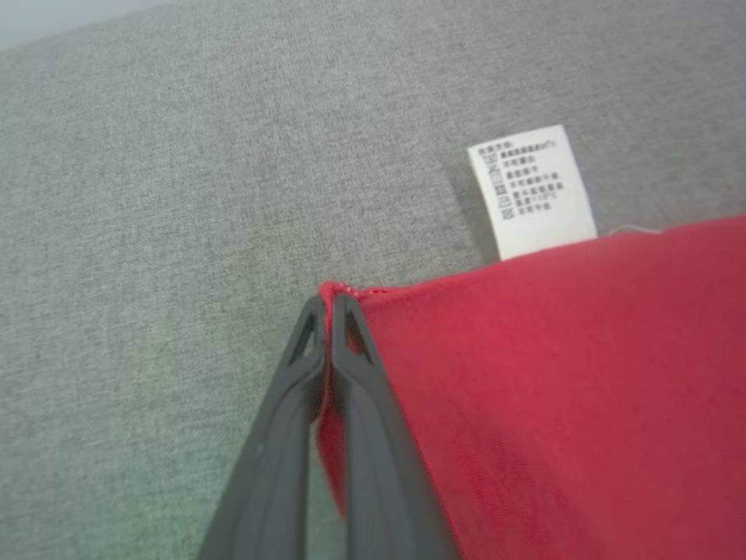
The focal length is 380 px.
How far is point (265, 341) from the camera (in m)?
0.102
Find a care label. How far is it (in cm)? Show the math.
Position in the image: (533, 190)
Opposite edges: (485, 205), (581, 177)
Apparent span = √((581 - 485)² + (205 - 177)²) = 100 px
Actual span ≈ 2.9 cm
Depth = focal length × actual span / apparent span = 380 × 2.9 / 100 = 11.0 cm
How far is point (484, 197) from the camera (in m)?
0.108
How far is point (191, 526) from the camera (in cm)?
9.1
